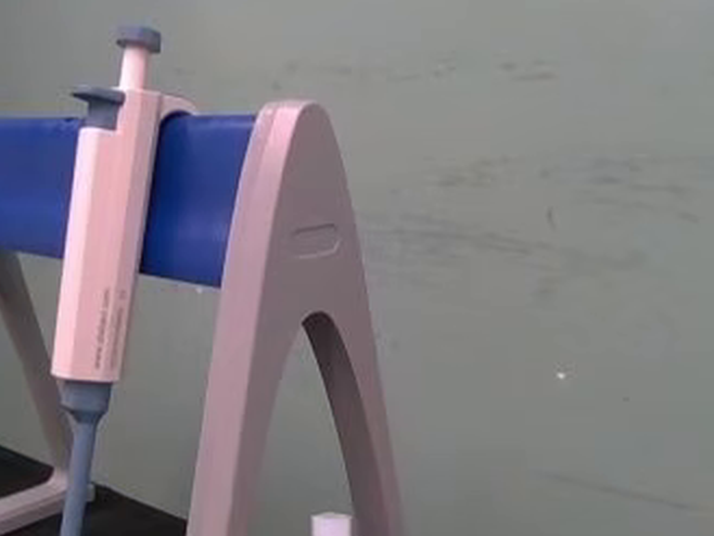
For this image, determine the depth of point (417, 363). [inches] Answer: 30.1
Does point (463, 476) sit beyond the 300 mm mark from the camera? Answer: Yes.
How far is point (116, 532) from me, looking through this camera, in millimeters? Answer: 544
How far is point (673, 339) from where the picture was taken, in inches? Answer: 25.1
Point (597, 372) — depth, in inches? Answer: 26.6
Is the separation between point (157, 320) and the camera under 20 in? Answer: No.
